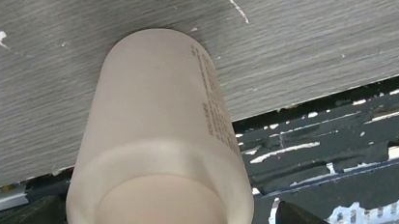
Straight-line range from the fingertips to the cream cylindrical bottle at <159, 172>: 0.034 metres.
